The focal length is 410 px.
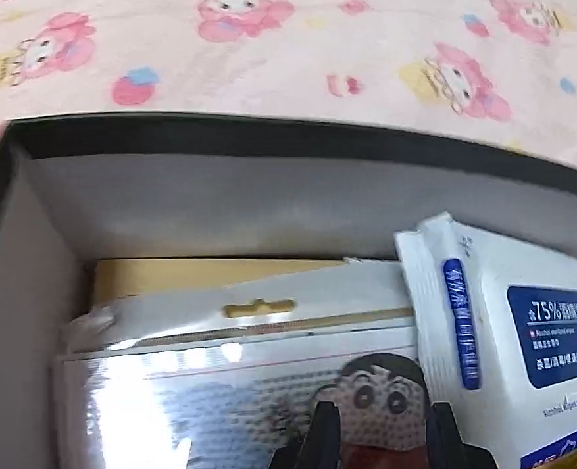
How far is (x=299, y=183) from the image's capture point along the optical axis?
132 mm

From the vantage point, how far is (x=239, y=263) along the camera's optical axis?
0.172m

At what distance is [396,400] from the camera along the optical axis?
13.5 centimetres

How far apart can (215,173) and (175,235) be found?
0.136 ft

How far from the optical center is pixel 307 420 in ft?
0.423

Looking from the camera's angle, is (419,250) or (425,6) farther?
(425,6)

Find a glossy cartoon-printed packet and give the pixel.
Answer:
(199, 427)

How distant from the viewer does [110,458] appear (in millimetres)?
116

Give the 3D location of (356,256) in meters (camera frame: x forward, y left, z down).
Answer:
(0.181, -0.030, 0.010)

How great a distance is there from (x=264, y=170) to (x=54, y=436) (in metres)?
0.117

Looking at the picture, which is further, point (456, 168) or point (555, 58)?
point (555, 58)

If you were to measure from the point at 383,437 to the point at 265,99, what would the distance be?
20.0 centimetres

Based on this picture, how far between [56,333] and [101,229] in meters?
0.043

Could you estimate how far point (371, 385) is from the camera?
0.450 ft

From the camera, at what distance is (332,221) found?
0.155m

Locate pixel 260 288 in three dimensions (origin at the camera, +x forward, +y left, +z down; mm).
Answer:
(163, 11, 21)

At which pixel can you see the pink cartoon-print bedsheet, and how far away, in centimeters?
(316,15), 29.2 centimeters

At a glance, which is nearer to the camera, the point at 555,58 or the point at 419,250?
the point at 419,250

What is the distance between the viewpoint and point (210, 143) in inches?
4.47
